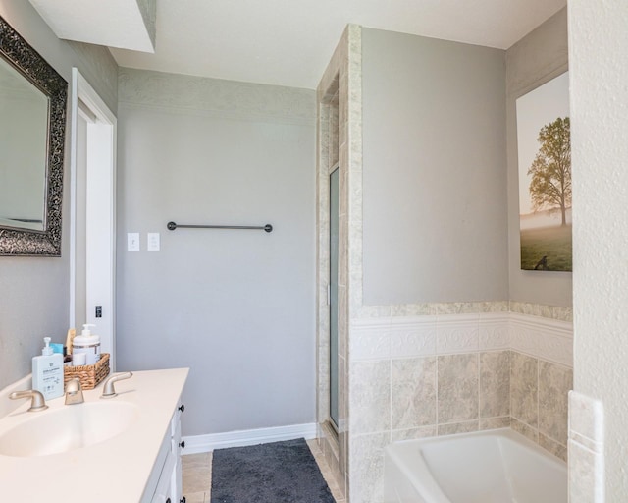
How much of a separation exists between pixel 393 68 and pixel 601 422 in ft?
6.09

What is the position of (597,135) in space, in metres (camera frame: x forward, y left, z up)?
(0.48, -0.38, 0.16)

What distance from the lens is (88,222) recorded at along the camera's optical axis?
6.97ft

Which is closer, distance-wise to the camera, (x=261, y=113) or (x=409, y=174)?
(x=409, y=174)

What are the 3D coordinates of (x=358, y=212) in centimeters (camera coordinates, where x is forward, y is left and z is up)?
(183, -23, 20)

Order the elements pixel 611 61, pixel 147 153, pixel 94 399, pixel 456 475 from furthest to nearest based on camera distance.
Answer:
pixel 147 153 → pixel 456 475 → pixel 94 399 → pixel 611 61

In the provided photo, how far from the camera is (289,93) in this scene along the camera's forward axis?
8.37 feet

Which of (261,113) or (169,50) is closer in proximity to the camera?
(169,50)

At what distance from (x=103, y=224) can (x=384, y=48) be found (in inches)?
73.4

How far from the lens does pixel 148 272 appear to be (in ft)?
7.57

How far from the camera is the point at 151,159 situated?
2.32m

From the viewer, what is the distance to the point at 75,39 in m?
1.54

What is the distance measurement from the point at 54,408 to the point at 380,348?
136 centimetres

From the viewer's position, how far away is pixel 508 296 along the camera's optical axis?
2049 millimetres

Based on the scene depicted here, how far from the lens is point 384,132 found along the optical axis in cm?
187

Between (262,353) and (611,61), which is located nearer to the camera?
(611,61)

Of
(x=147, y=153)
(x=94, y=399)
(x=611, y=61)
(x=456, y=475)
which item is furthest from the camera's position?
(x=147, y=153)

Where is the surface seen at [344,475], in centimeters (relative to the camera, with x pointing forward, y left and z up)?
(189, -16, -117)

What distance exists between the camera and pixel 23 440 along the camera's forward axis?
1.08 m

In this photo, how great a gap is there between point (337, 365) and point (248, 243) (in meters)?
0.99

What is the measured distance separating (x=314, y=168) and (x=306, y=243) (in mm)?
538

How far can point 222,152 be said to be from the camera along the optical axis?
2.43 metres

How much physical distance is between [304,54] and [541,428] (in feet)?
7.86
